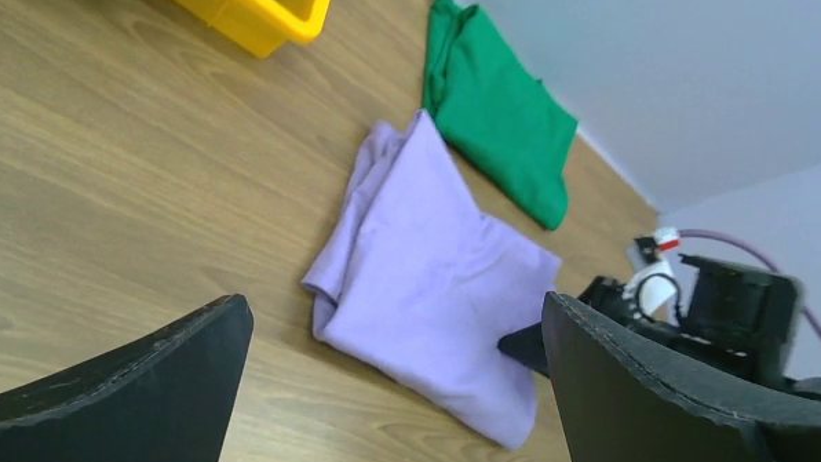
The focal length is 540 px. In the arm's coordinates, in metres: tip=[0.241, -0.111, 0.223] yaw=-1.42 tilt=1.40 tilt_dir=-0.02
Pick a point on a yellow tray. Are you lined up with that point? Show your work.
Yellow tray: pixel (262, 15)
Spot straight below the gripper: (130, 402)
Gap right in the picture: about 0.014 m
Gap up in the picture: about 0.252 m
Picture right, in the arm's axes = (cos(yaw), sin(yaw)) = (cos(-1.42), sin(-1.42)) = (0.150, -0.989)
Picture up, in the arm's axes = (-sin(yaw), cos(yaw)) = (0.989, 0.150)
Move = gap right * picture right + gap up * picture up = 0.014 * (0.150, -0.989) + 0.252 * (0.989, 0.150) = (0.251, 0.024) m
Goal = tip + move = (0.241, -0.111) + (0.251, 0.024) = (0.492, -0.087) m
Distance to move = sqrt(0.251^2 + 0.024^2) = 0.252 m
Lined up (within 0.02 m)? 0.252 >= 0.02, so no
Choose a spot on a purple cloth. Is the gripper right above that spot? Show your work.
Purple cloth: pixel (420, 280)
Spot straight below the gripper: (130, 402)
Gap right in the picture: about 0.211 m
Gap up in the picture: about 0.125 m
Picture right, in the arm's axes = (cos(yaw), sin(yaw)) = (cos(-1.42), sin(-1.42)) = (0.150, -0.989)
Picture up, in the arm's axes = (-sin(yaw), cos(yaw)) = (0.989, 0.150)
Move = gap right * picture right + gap up * picture up = 0.211 * (0.150, -0.989) + 0.125 * (0.989, 0.150) = (0.155, -0.190) m
Goal = tip + move = (0.241, -0.111) + (0.155, -0.190) = (0.396, -0.301) m
Distance to move = sqrt(0.155^2 + (-0.190)^2) = 0.245 m
Lined up (within 0.02 m)? 0.245 >= 0.02, so no
